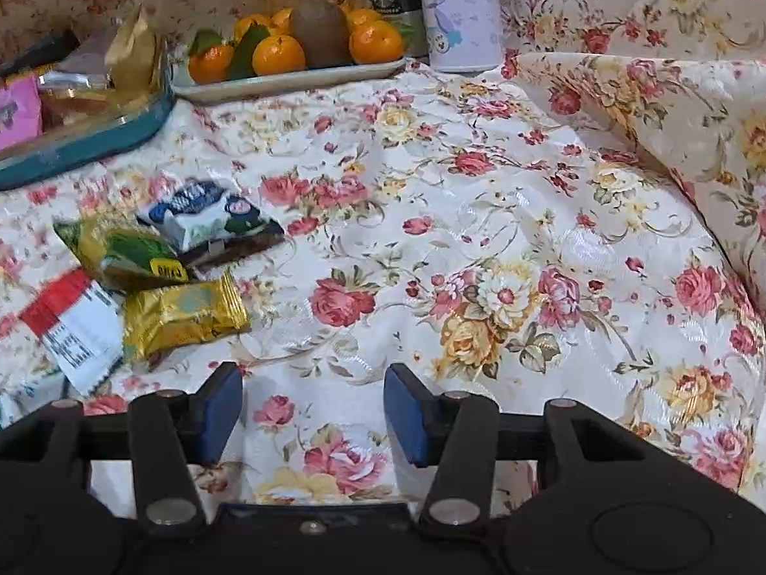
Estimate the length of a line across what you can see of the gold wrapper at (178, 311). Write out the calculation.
Physical size ≈ 2.4 cm
Edge pixels: (171, 286), (188, 343)
Apparent size = √((188 - 171)² + (343 - 286)²) = 59 px
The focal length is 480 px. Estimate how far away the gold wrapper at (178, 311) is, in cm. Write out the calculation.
Depth = focal length · physical size / apparent size = 480 · 2.4 / 59 = 19.5 cm
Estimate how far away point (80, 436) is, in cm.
7.5
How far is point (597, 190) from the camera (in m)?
0.225
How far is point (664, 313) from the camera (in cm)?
15.9
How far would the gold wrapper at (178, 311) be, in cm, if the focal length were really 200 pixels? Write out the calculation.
Depth = focal length · physical size / apparent size = 200 · 2.4 / 59 = 8.1 cm
